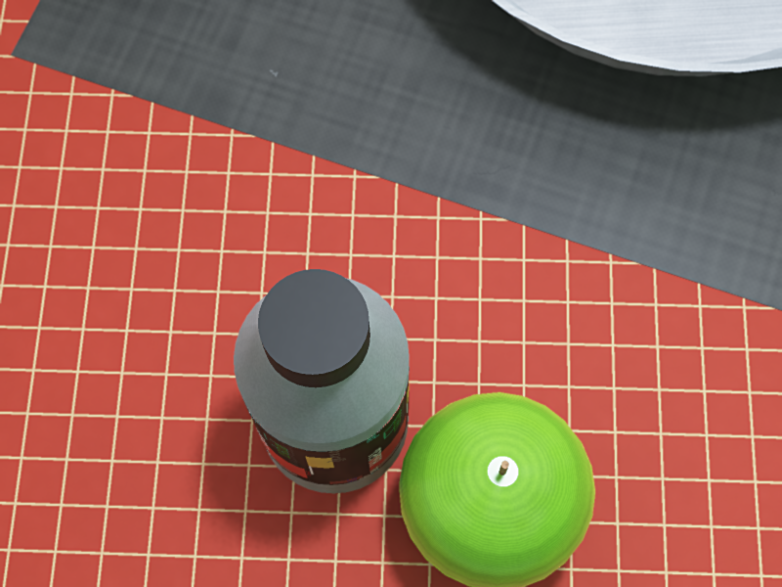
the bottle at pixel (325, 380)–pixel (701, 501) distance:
16.0 cm
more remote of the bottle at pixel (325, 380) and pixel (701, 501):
Pixel (701, 501)
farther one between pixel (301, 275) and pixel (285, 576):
Pixel (285, 576)
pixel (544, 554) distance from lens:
37.9 cm
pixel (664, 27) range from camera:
48.7 cm
